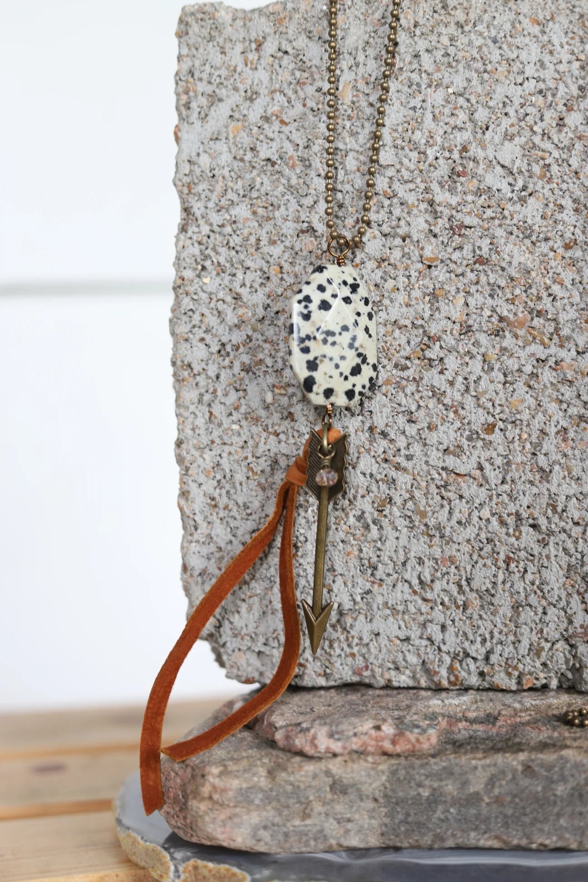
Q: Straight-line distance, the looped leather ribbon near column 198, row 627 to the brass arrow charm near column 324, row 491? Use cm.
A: 4.3 cm.
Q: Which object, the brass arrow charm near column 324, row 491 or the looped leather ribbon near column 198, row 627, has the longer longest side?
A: The looped leather ribbon.
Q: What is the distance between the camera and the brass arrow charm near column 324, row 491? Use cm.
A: 26.4 cm.
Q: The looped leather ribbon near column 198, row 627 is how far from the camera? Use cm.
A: 26.5 cm.
